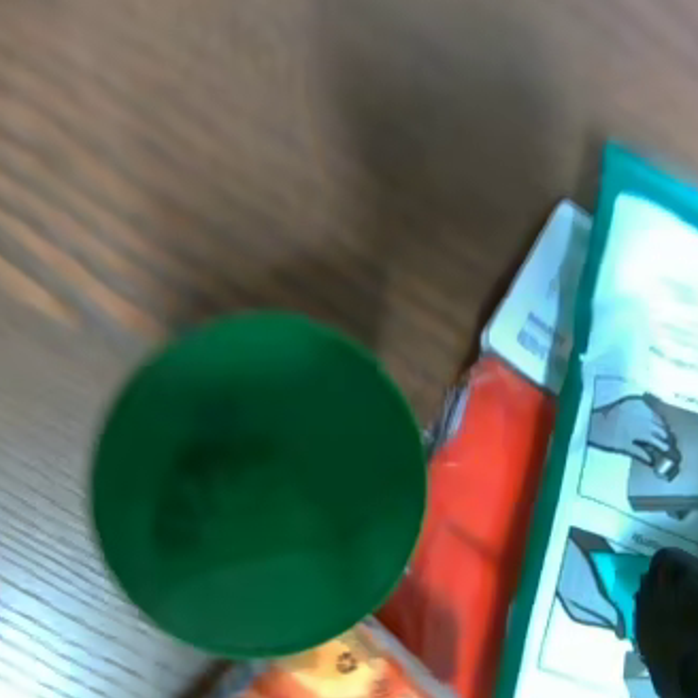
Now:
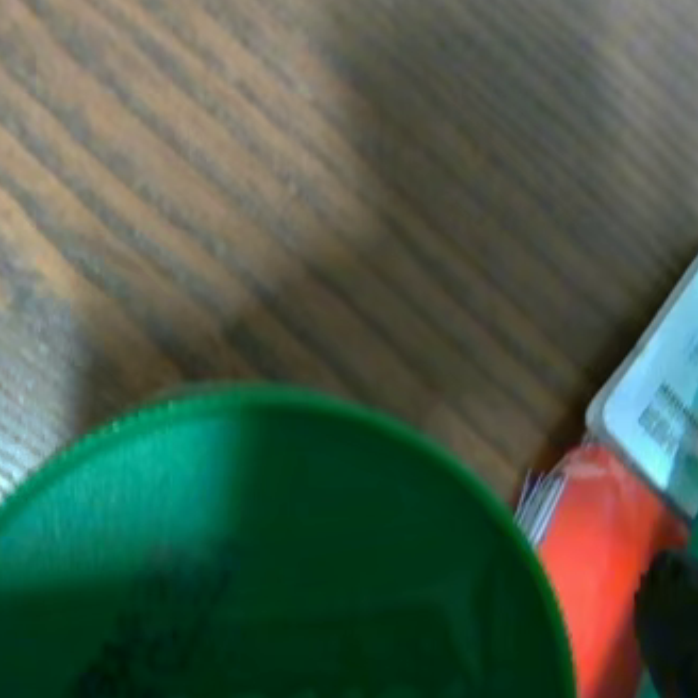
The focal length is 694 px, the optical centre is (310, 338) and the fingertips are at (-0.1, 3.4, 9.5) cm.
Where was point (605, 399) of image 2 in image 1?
[490, 328]
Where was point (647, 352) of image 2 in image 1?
[516, 292]
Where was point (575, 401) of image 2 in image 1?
[473, 336]
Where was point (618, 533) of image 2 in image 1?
[506, 413]
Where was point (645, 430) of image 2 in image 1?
[522, 346]
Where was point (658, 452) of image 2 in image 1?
[533, 359]
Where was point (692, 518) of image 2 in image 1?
[557, 395]
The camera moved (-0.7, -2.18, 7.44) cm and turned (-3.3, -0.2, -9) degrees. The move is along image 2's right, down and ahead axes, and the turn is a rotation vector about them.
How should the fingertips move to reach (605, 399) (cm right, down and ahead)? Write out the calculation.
Same point in image 1: (490, 328)
Lens distortion: small
Without the rotation = (490, 328) rotated by (3.3, 0.2, 9) degrees = (495, 317)
Parallax in x = 495 - 605 = -110 px
Pixels from centre = 495 - 310 = 185 px
Depth = (focal length · move right - pixels from centre · move ahead) / parallax = (694 · (-0.7) - 185 · 7.44) / (-110) = (-485.8 - 1376.4) / (-110) = -1862.2 / (-110) = 16.9 cm
Right of the camera = (x - centre x) · depth / focal length = (605 - 310) · 16.9 / 694 = 7.2 cm
Down from the camera = (y - centre y) · depth / focal length = (399 - 338) · 16.9 / 694 = 1.5 cm
Offset = (right, down, depth) - fingertips = (7.2, 1.5, 16.9) - (-0.1, 3.4, 9.5) = (7.3, -1.9, 7.4) cm
Would closing now pinch that exact spot? no
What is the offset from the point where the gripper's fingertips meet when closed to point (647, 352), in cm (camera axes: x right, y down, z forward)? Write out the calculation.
Same point in image 1: (516, 292)
Lens distortion: small
Without the rotation = (516, 292) rotated by (3.3, 0.2, 9) degrees = (527, 285)
Parallax in x = 527 - 647 = -120 px
Pixels from centre = 527 - 310 = 217 px
Depth = (focal length · move right - pixels from centre · move ahead) / parallax = (694 · (-0.7) - 217 · 7.44) / (-120) = (-485.8 - 1614.48) / (-120) = -2100.28 / (-120) = 17.5 cm
Right of the camera = (x - centre x) · depth / focal length = (647 - 310) · 17.5 / 694 = 8.5 cm
Down from the camera = (y - centre y) · depth / focal length = (352 - 338) · 17.5 / 694 = 0.4 cm
Offset = (right, down, depth) - fingertips = (8.5, 0.4, 17.5) - (-0.1, 3.4, 9.5) = (8.6, -3.0, 8.0) cm
Would closing now pinch that exact spot? no
